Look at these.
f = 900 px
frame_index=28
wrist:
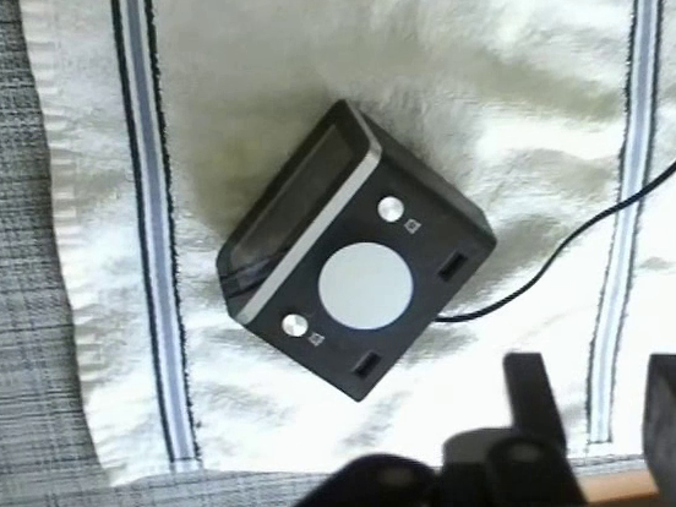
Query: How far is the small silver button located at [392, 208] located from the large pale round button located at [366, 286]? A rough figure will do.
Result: ~4 cm
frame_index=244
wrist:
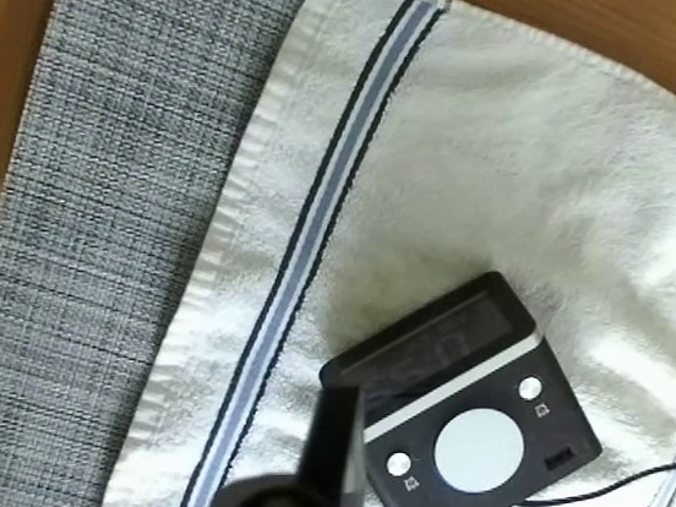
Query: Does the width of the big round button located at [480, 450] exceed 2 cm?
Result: yes
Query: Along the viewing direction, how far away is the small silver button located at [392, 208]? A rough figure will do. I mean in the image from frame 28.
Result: 37 cm or so.
